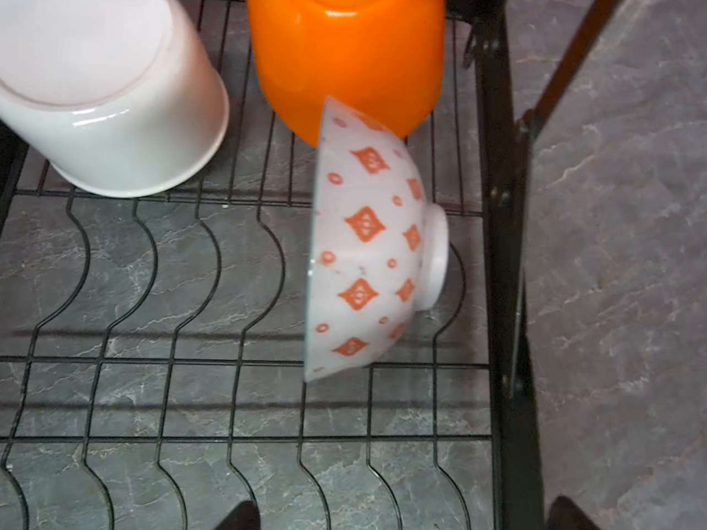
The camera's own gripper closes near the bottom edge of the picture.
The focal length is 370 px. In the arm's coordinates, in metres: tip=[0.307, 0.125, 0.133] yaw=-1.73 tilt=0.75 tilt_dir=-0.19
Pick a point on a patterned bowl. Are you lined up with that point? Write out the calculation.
Patterned bowl: at (368, 247)
Going straight down, the gripper lands at: (387, 467)
Error right in the picture ≈ -0.008 m
Error up in the picture ≈ 0.077 m
Picture right, in the arm's axes = (cos(yaw), sin(yaw)) = (cos(-1.73), sin(-1.73)) = (-0.159, -0.987)
Picture up, in the arm's axes = (-sin(yaw), cos(yaw)) = (0.987, -0.159)
Move = error right × picture right + error up × picture up = -0.008 × (-0.159, -0.987) + 0.077 × (0.987, -0.159) = (0.077, -0.004) m
Target = tip + move = (0.307, 0.125) + (0.077, -0.004) = (0.384, 0.121) m
Length of the move = √(0.077² + (-0.004)²) = 0.077 m
Lined up (within 0.02 m)? 0.077 ≥ 0.02, so no
